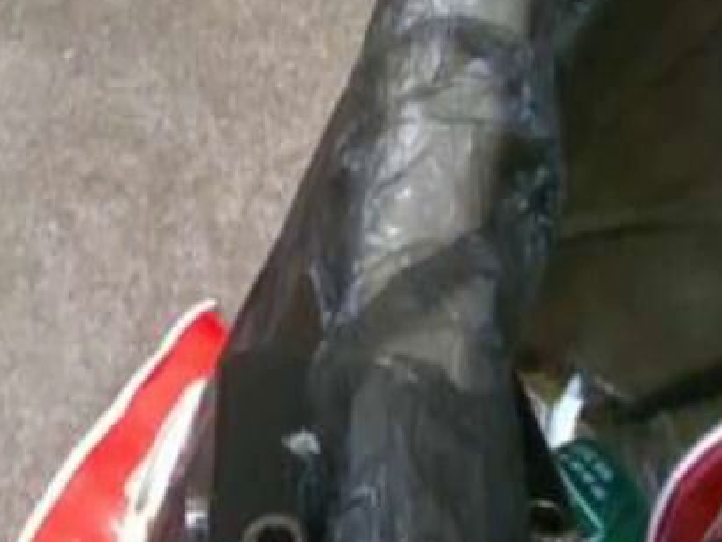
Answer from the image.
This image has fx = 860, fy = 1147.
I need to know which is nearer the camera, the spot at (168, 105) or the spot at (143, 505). Closer: the spot at (143, 505)
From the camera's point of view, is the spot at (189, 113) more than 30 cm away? Yes
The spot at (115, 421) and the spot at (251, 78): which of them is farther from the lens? My answer is the spot at (251, 78).
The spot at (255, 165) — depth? 57.5 cm from the camera.
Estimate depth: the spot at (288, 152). Roughly 58.2 cm.
